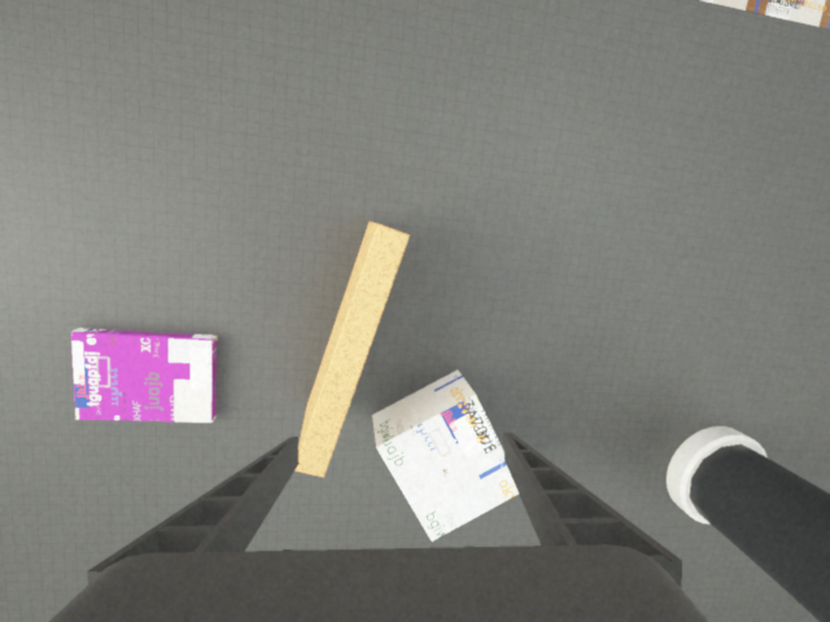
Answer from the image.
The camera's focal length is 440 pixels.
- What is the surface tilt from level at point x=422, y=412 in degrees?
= 90
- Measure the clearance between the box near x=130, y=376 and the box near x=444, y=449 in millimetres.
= 118
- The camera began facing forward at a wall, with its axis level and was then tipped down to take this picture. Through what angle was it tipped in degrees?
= 75
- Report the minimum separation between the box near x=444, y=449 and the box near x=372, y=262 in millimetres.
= 33
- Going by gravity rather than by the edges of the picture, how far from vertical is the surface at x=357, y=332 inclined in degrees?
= 90
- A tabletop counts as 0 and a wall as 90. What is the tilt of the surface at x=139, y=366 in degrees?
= 0
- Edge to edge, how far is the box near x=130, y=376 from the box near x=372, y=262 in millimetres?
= 66
